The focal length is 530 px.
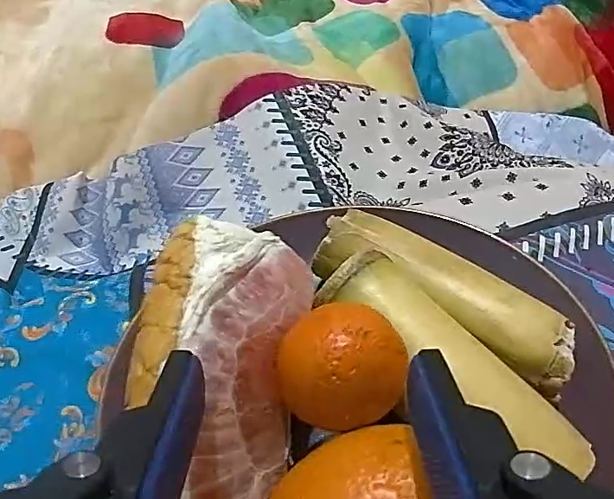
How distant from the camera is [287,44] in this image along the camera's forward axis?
49.5 centimetres

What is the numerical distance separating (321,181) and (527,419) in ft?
0.77

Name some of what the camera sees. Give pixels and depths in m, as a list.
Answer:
- colourful blanket (307, 35): 0.510 m
- brown plate (597, 355): 0.186 m

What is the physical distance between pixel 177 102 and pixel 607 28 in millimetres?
499

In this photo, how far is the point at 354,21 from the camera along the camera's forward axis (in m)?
0.52

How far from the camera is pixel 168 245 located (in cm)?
15.3

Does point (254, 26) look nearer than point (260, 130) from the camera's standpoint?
No

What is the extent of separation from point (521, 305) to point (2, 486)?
0.21 metres

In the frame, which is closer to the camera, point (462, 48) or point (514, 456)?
point (514, 456)

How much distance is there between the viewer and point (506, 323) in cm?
17.6

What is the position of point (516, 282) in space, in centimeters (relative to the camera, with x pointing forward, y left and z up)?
(22.0, -9.2, -1.5)

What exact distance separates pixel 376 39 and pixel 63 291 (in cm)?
38.1

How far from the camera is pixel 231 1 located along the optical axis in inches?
22.25

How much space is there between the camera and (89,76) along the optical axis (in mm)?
434

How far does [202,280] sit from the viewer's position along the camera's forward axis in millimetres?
145

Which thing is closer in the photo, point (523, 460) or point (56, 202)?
point (523, 460)

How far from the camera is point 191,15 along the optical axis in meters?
0.57

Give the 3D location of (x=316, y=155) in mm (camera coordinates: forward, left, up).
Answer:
(358, -6, 64)
